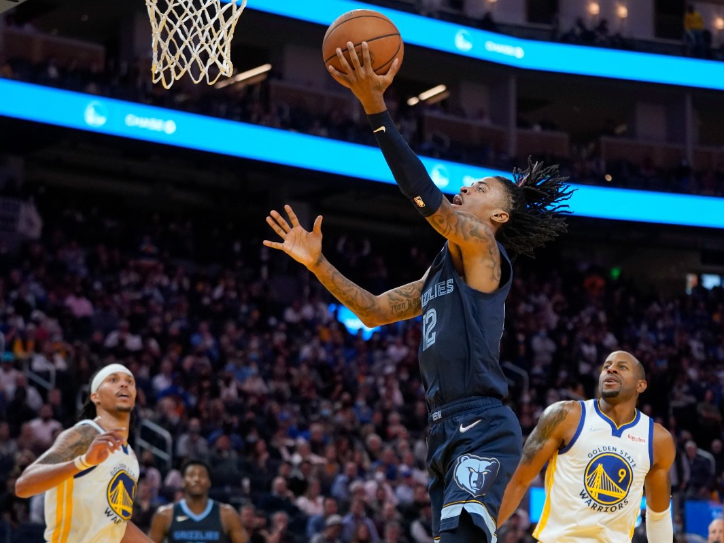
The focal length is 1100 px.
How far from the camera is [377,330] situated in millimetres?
19514

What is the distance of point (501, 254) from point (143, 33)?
738 inches

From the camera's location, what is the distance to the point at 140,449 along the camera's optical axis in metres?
13.2

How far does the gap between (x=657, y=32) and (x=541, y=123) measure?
497 centimetres

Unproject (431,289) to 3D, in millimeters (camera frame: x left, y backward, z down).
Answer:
(-296, -4701, 78)

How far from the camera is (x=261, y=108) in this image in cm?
2093

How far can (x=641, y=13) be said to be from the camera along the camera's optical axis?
94.5 feet

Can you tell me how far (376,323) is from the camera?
16.2 ft

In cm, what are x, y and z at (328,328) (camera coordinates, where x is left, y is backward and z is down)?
(57, -1858, 96)

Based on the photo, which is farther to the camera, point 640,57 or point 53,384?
point 640,57

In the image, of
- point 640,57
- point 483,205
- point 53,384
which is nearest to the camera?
point 483,205

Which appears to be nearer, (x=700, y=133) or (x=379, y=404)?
(x=379, y=404)

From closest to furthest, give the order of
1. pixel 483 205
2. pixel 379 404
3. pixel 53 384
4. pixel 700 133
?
pixel 483 205, pixel 53 384, pixel 379 404, pixel 700 133

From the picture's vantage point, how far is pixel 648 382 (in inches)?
822

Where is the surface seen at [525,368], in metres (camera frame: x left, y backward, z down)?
(-2.92, -19.62, 1.72)

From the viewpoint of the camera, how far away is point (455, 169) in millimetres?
22394

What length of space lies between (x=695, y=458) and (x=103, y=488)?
1224 centimetres

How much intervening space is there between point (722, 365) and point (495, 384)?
62.5 feet

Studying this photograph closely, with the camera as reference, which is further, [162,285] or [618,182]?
[618,182]

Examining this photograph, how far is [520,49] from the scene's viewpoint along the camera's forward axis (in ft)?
83.6

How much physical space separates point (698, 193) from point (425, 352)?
72.2 ft

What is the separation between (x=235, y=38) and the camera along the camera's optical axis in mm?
24018

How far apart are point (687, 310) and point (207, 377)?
13.6 meters
